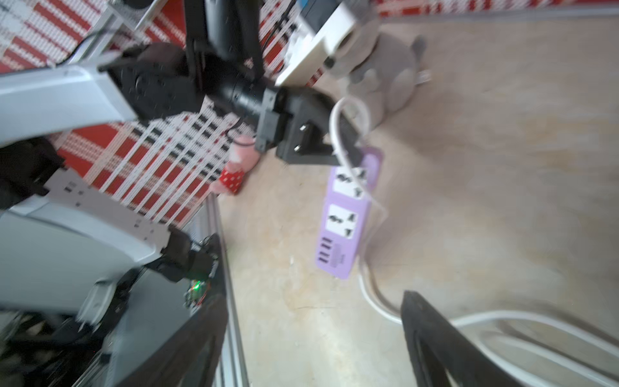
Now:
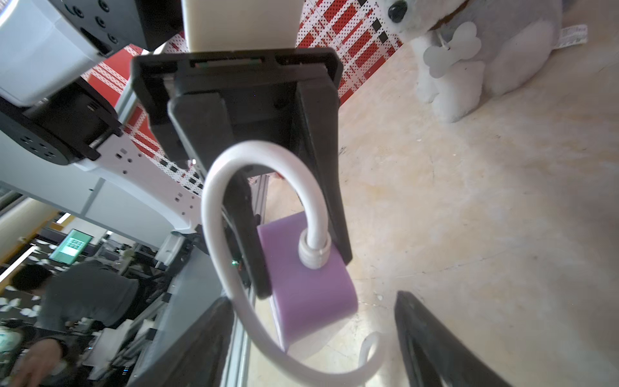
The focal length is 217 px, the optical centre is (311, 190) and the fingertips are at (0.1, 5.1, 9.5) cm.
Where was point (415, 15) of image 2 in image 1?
[340, 65]
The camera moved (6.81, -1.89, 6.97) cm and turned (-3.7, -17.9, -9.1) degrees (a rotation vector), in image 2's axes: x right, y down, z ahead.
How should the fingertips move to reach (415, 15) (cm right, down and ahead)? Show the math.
In image 1: (340, 65)
Lens distortion: small, but non-square pixels can throw off triangulation
Estimated depth ≈ 21.8 cm
Right of the camera ≈ 10.5 cm
Down from the camera ≈ -16.4 cm
Offset = (right, down, depth) - fingertips = (10.5, -16.4, 21.8) - (0.1, 5.1, 9.5) = (10.4, -21.5, 12.3) cm
Between the fingers? no
